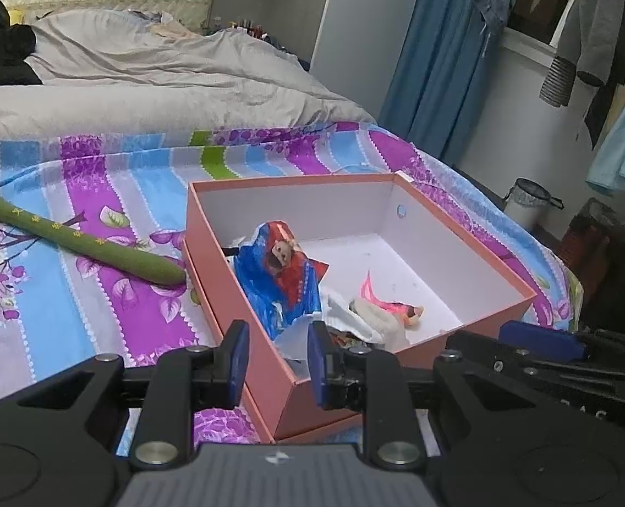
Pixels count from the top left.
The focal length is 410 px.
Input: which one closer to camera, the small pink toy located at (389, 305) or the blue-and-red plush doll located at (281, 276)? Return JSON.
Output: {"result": "blue-and-red plush doll"}
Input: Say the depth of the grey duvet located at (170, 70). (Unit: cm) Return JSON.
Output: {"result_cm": 96.0}
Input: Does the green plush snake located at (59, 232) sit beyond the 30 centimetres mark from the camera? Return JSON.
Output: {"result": true}
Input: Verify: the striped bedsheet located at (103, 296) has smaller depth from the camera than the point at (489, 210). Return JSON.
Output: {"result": true}
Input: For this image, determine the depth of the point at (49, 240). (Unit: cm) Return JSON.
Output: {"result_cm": 48.2}
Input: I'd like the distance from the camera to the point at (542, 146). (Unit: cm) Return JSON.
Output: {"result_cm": 204.5}
